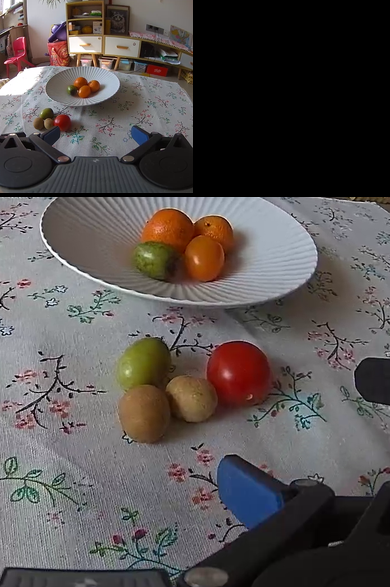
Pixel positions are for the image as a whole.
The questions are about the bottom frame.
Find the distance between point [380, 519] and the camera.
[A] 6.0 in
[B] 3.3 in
B
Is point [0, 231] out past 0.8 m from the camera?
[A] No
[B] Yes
A
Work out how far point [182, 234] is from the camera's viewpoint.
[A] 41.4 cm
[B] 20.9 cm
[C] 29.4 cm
C
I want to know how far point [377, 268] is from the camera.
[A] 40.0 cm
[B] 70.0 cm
A
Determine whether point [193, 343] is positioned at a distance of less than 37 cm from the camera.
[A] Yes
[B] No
A
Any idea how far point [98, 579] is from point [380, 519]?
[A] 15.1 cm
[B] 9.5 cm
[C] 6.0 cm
C
